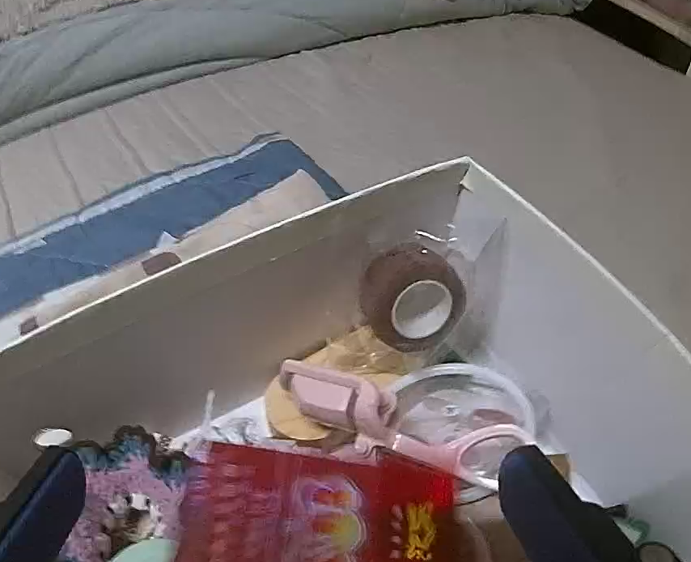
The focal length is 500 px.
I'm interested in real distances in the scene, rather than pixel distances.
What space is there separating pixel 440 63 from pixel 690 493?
565 millimetres

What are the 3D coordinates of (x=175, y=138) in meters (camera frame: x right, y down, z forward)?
(-0.158, -0.137, 0.442)

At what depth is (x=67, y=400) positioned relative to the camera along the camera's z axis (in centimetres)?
17.4

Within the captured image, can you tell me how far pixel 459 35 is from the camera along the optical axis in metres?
0.669

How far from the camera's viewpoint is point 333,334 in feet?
0.845

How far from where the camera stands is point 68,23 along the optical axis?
0.436 meters

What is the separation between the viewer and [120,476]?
0.575ft

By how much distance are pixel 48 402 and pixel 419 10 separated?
690 mm

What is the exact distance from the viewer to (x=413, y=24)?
0.654 m

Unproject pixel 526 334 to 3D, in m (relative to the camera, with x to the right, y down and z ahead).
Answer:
(0.093, 0.026, 0.241)

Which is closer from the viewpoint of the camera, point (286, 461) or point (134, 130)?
point (286, 461)

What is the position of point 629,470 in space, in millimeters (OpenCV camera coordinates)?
(142, 88, 203)

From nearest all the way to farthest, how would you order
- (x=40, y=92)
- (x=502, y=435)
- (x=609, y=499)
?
(x=502, y=435)
(x=609, y=499)
(x=40, y=92)

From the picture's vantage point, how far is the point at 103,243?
0.321 meters

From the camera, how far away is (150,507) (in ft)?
0.548

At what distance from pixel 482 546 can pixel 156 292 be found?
6.11 inches

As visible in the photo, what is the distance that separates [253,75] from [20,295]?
36.9cm

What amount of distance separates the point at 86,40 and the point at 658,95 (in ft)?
2.629

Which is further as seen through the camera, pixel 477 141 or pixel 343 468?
pixel 477 141

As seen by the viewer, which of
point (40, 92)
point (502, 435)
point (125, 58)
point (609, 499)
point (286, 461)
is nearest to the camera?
point (286, 461)

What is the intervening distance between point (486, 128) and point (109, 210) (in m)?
0.377

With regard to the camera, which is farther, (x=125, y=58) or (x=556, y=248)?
(x=125, y=58)

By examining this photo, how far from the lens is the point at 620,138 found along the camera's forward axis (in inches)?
20.65
